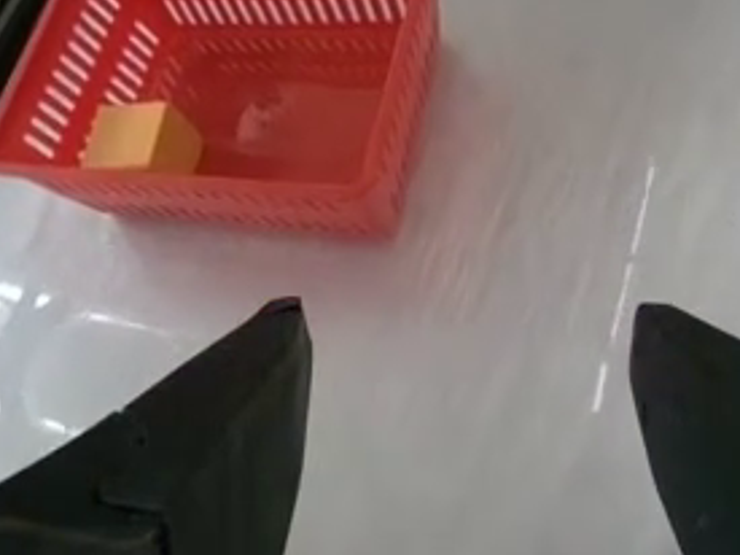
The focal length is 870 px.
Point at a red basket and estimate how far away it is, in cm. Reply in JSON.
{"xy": [254, 17], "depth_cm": 34.8}
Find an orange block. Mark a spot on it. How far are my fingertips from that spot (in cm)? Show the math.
Where the fingertips would meet: pixel (476, 338), depth ≈ 11.0 cm
Orange block: pixel (146, 138), depth ≈ 31.6 cm
Forward = object depth - fingertip depth = 31.6 - 11.0 = 20.6 cm
Right of the fingertips ≈ -10.0 cm
Down from the fingertips ≈ -3.6 cm
Total distance = √(forward² + right² + down²) = √(20.6² + (-10.0)² + (-3.6)²) = 23.2 cm
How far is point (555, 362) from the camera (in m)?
0.267
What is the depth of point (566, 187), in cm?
29.4
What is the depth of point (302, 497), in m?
0.272
